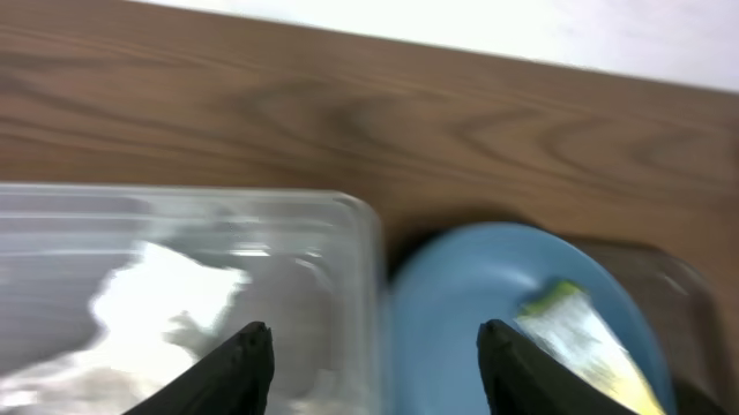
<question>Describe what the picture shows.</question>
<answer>Two black gripper fingers reach over a brown wood-grain surface holding a see-through container with crumpled white material and a blue dish with a white, green and yellow item in it.</answer>
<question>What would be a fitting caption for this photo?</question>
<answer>A robot gripper hovers over a clear bin and a round blue dish.</answer>
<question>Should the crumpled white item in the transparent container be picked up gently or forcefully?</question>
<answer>Gently</answer>
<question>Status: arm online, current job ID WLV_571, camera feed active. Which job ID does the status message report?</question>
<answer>The current job ID is WLV_571.</answer>
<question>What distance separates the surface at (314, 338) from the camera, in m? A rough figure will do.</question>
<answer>0.26 meters</answer>
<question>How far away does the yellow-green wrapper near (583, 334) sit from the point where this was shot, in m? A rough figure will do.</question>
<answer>0.25 meters</answer>
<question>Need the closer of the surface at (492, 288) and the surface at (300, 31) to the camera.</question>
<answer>the surface at (492, 288)</answer>
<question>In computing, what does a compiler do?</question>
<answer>A compiler translates source code into a lower-level form, such as machine code, that a computer can run.</answer>
